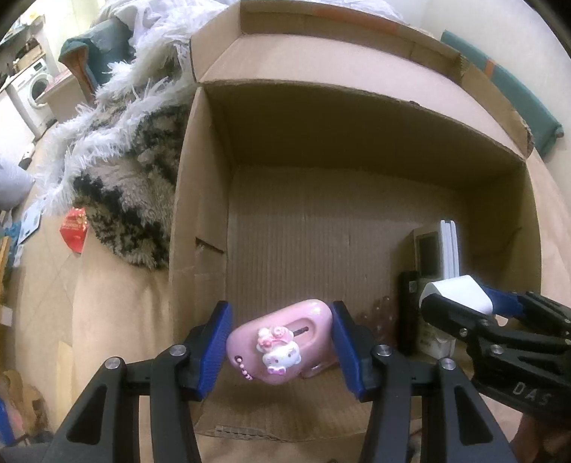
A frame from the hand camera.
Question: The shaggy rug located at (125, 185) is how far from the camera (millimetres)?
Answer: Maybe 151 mm.

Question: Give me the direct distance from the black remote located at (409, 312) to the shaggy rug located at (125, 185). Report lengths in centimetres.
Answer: Approximately 26.6 cm.

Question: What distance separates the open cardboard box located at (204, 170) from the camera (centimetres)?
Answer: Maybe 12.0 cm.

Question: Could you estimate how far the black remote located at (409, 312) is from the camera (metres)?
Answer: About 0.178 m from the camera.

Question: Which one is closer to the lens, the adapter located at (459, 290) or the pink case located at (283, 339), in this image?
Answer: the pink case

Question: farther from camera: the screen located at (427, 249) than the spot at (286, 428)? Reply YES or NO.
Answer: YES.

